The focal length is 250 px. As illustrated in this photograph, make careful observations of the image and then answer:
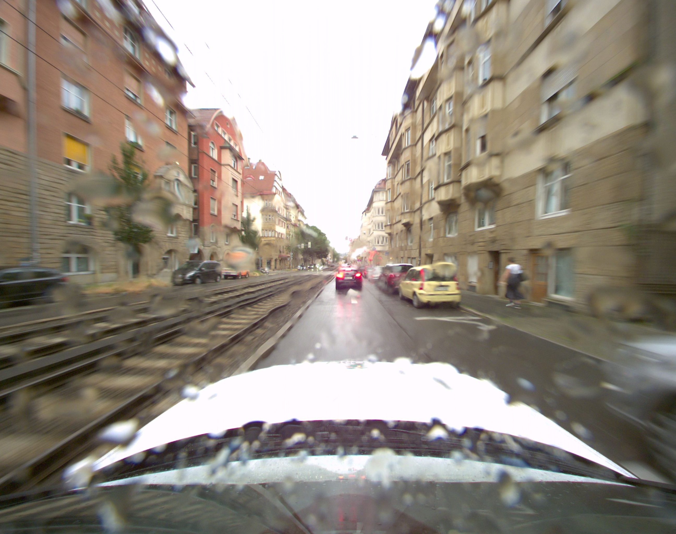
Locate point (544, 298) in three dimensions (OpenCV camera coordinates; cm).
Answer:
(693, 112, 869)

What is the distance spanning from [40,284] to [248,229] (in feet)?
80.7

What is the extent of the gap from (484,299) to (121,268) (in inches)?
902

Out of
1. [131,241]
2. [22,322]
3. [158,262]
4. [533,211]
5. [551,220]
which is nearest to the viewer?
[22,322]

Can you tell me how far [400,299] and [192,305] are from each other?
8689 mm

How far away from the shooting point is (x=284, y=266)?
2668 inches

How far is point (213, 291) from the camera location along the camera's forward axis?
14.5 m

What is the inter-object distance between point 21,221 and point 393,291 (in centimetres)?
1945

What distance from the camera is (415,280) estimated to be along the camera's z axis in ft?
30.5

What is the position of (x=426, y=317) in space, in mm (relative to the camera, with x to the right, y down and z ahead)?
(2487, 1509, 7488)

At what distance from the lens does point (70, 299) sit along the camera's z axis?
11.3 meters

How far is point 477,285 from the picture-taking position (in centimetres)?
1271

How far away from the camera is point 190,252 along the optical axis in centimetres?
2607

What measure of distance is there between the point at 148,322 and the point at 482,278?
13.3 meters

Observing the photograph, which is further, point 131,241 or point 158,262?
point 158,262

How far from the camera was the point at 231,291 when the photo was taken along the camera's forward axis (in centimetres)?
1516

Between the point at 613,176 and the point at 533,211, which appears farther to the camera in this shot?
the point at 533,211

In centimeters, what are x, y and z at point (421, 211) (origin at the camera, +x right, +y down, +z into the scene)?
(703, -474, 2266)

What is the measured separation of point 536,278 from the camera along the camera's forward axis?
9.39 meters

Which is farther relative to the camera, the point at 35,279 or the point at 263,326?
the point at 35,279

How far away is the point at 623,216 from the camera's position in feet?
20.5

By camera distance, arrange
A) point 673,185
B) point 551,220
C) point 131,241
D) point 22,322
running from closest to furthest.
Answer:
1. point 673,185
2. point 22,322
3. point 551,220
4. point 131,241

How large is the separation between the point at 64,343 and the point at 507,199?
46.7 feet
